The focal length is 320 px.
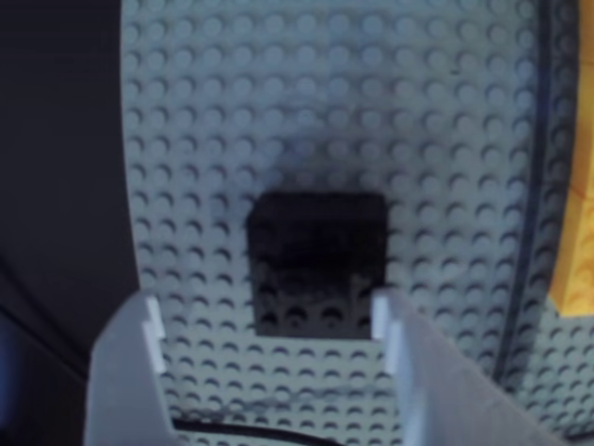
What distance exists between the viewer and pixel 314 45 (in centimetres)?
11.7

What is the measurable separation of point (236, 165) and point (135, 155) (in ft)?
0.140

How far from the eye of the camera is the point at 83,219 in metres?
0.150

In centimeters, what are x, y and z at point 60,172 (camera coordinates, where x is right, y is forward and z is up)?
(-9.2, 14.1, 3.1)

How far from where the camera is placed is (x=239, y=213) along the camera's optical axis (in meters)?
0.136

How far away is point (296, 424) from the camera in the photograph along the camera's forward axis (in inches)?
7.08

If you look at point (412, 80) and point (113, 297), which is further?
point (113, 297)

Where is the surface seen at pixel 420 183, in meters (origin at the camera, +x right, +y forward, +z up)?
(0.060, 0.128, 0.024)

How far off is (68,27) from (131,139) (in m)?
0.045

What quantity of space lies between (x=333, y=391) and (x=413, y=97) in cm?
14.2

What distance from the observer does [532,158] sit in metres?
0.125

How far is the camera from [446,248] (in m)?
0.136

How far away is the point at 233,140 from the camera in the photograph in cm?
12.7

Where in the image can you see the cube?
(316, 261)

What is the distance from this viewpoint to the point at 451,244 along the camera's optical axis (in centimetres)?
13.5

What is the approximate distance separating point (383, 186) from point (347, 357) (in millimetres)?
86

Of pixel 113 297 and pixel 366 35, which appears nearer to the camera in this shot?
pixel 366 35
